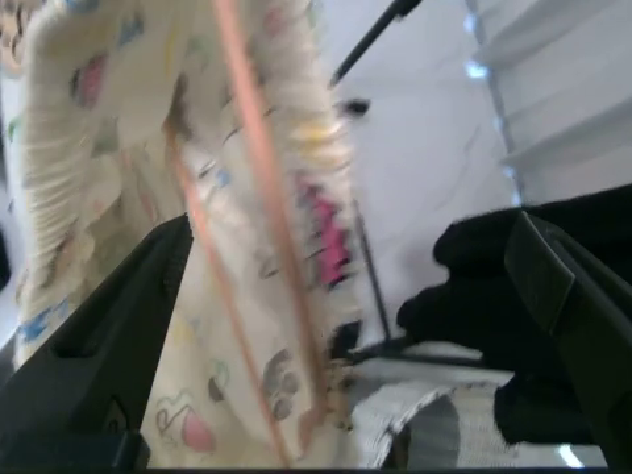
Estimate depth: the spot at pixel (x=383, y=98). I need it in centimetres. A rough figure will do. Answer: 139 centimetres.
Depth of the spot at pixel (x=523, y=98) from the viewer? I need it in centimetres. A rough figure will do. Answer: Its depth is about 149 centimetres.
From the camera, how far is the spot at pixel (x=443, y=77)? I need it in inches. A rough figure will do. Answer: The camera is 59 inches from the spot at pixel (x=443, y=77).
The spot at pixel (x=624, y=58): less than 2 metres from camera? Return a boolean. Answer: True
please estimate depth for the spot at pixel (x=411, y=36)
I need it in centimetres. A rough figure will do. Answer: It's roughly 148 centimetres from the lens.
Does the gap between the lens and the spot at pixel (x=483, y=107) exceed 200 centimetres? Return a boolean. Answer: False
